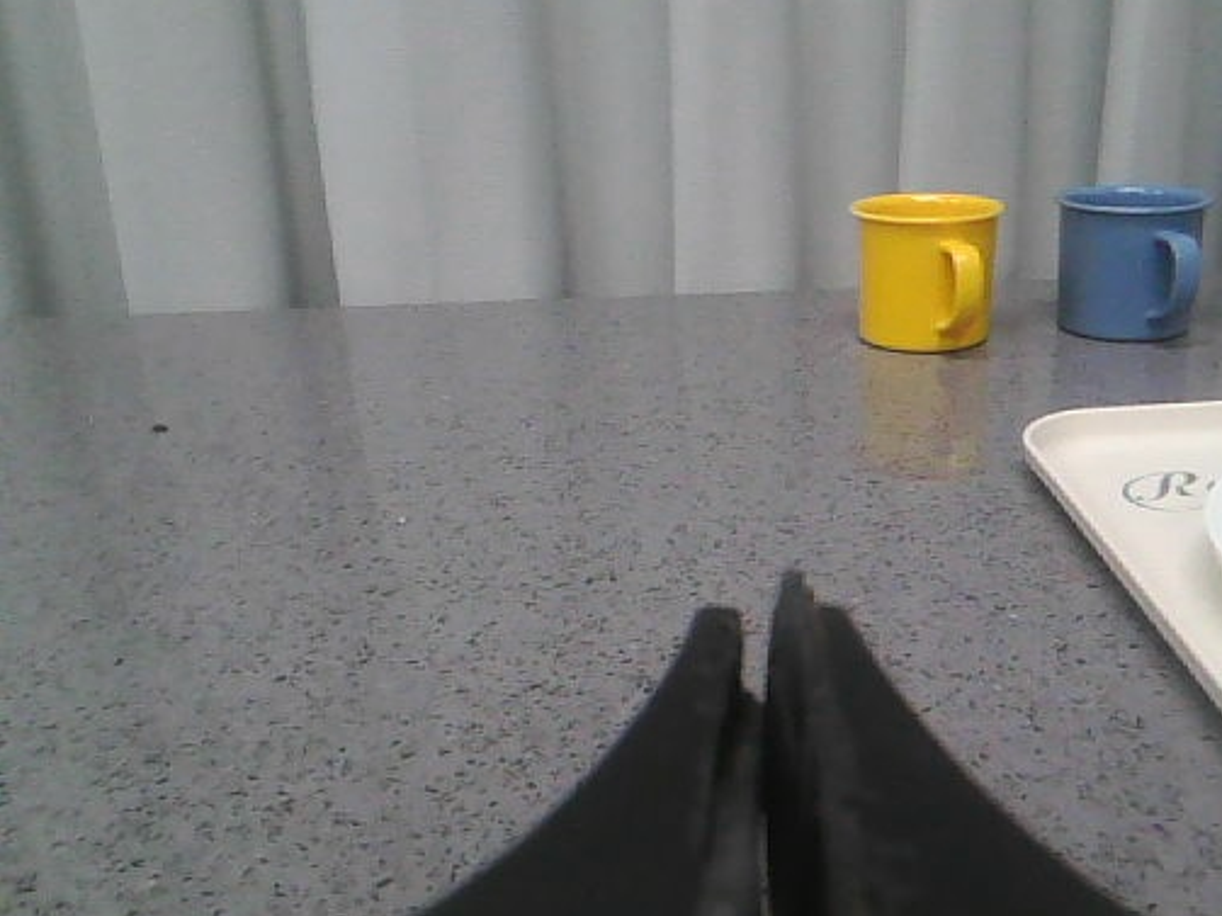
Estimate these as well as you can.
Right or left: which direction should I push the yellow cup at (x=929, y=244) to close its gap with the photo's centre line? left
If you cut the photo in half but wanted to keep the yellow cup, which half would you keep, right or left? right
